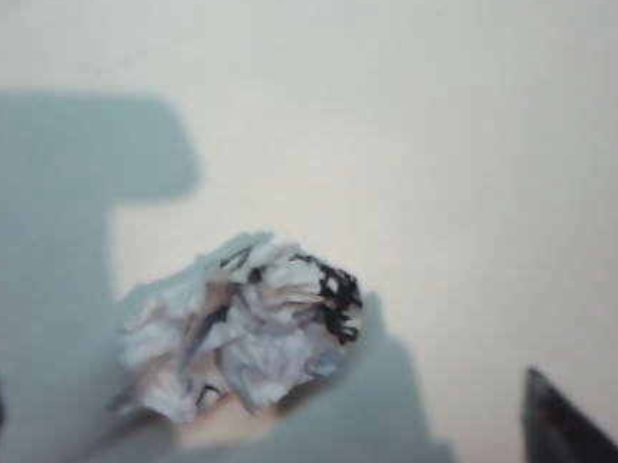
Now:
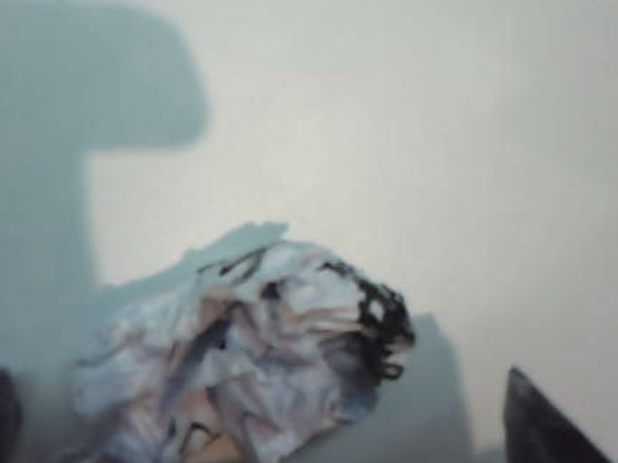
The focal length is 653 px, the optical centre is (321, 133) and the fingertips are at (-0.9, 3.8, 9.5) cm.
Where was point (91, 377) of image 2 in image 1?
[129, 340]
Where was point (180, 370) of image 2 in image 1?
[194, 343]
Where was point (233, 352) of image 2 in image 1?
[231, 323]
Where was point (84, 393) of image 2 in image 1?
[125, 350]
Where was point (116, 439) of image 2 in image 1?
[148, 390]
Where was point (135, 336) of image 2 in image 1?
[159, 311]
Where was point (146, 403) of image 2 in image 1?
[169, 363]
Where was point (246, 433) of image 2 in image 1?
[242, 381]
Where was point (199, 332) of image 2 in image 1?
[208, 313]
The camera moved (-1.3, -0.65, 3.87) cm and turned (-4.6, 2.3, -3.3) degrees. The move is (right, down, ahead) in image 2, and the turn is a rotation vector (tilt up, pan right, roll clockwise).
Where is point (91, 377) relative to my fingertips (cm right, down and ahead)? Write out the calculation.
Match in image 1: (129, 340)
Lens distortion: small
Without the rotation = (129, 340) rotated by (4.6, -2.3, 3.3) degrees = (95, 274)
Parallax in y = 274 - 377 = -103 px
Pixels from centre = 274 - 133 = 141 px
Depth = (focal length · move down - pixels from centre · move ahead) / parallax = (653 · (-0.65) - 141 · 3.87) / (-103) = (-424.45 - 545.67) / (-103) = -970.12 / (-103) = 9.4 cm
Right of the camera = (x - centre x) · depth / focal length = (91 - 321) · 9.4 / 653 = -3.3 cm
Down from the camera = (y - centre y) · depth / focal length = (377 - 133) · 9.4 / 653 = 3.5 cm
Offset = (right, down, depth) - fingertips = (-3.3, 3.5, 9.4) - (-0.9, 3.8, 9.5) = (-2.4, -0.3, -0.1) cm
If I closed now, would that point be between the fingertips? maybe
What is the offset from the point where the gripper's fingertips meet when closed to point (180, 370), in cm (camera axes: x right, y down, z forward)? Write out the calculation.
Match in image 1: (194, 343)
Lens distortion: small
Without the rotation = (194, 343) rotated by (4.6, -2.3, 3.3) degrees = (159, 280)
Parallax in y = 280 - 370 = -90 px
Pixels from centre = 280 - 133 = 147 px
Depth = (focal length · move down - pixels from centre · move ahead) / parallax = (653 · (-0.65) - 147 · 3.87) / (-90) = (-424.45 - 568.89) / (-90) = -993.34 / (-90) = 11.0 cm
Right of the camera = (x - centre x) · depth / focal length = (180 - 321) · 11.0 / 653 = -2.4 cm
Down from the camera = (y - centre y) · depth / focal length = (370 - 133) · 11.0 / 653 = 4.0 cm
Offset = (right, down, depth) - fingertips = (-2.4, 4.0, 11.0) - (-0.9, 3.8, 9.5) = (-1.5, 0.2, 1.5) cm
If I closed now, would that point be between the fingertips? maybe
